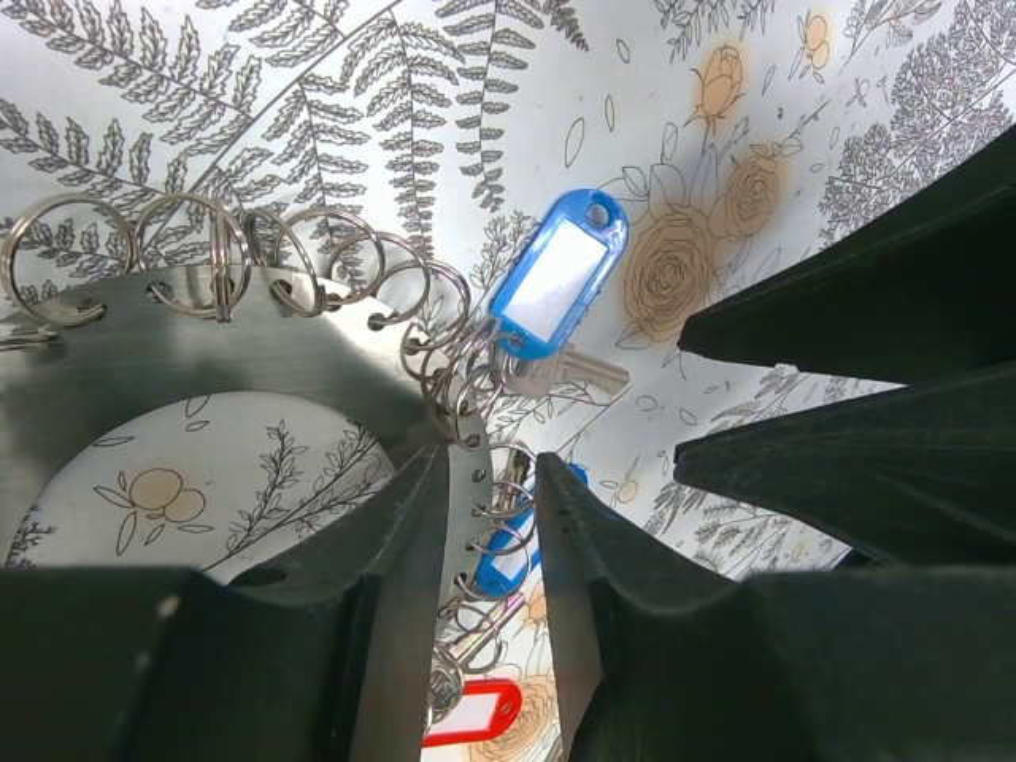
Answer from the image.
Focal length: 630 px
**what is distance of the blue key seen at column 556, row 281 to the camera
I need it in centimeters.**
16.7cm

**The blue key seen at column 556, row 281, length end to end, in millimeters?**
50mm

